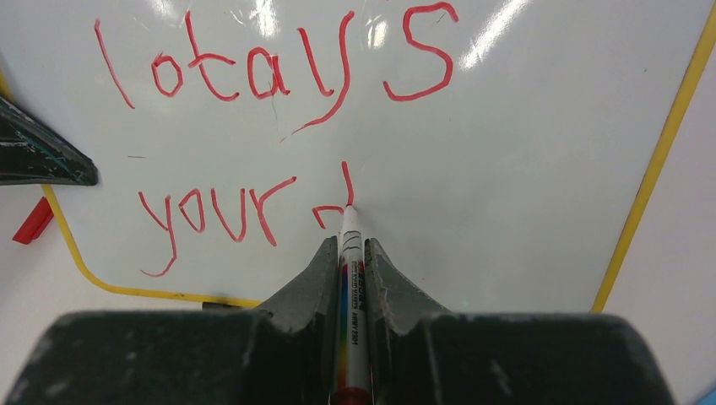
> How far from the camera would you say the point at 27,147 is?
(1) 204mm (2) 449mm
(1) 204mm
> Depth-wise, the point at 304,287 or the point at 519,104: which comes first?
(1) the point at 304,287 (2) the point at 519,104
(1) the point at 304,287
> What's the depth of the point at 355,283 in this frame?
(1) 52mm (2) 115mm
(2) 115mm
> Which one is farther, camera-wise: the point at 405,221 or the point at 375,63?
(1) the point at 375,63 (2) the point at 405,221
(2) the point at 405,221
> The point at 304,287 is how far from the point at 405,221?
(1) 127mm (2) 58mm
(1) 127mm
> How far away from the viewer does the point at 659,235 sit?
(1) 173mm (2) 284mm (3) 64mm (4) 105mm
(2) 284mm
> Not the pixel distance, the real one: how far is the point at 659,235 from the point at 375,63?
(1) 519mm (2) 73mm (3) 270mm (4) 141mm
(3) 270mm
